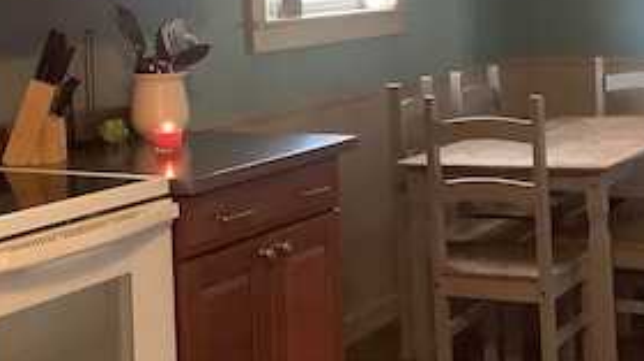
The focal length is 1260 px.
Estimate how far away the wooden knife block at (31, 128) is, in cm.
310.0
